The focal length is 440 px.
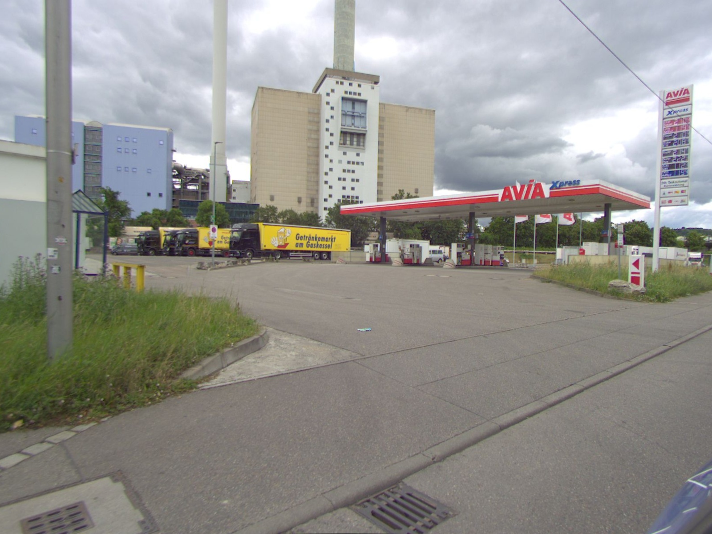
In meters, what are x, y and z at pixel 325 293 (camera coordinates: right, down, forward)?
(-1.11, 0.92, 15.75)

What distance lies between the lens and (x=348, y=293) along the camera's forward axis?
15748 mm

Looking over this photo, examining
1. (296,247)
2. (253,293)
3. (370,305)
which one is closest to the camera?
(370,305)

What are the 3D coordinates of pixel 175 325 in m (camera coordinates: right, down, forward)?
(-2.18, 0.69, 5.29)

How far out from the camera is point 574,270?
67.1ft

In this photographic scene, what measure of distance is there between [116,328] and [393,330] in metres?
4.59

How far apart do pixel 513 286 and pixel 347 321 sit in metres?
11.4

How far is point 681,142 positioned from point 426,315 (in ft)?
70.5

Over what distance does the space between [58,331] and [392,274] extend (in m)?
20.6

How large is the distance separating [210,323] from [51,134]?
3.23 metres

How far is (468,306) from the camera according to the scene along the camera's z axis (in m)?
12.3

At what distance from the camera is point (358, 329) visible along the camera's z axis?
26.1ft

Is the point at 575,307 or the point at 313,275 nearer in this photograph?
the point at 575,307

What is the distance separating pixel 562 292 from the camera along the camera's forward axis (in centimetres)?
1690

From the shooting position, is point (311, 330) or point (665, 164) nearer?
point (311, 330)

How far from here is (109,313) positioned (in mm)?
5427

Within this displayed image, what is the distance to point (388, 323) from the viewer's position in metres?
8.85

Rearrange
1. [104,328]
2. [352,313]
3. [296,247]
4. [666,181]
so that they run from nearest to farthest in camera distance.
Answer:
[104,328] → [352,313] → [666,181] → [296,247]

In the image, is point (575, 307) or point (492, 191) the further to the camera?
point (492, 191)

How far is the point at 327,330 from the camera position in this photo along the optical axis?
7.73 meters

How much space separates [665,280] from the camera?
17.5 meters

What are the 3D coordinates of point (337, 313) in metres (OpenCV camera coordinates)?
(-0.44, 1.02, 10.20)

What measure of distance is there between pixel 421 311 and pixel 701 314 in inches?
307
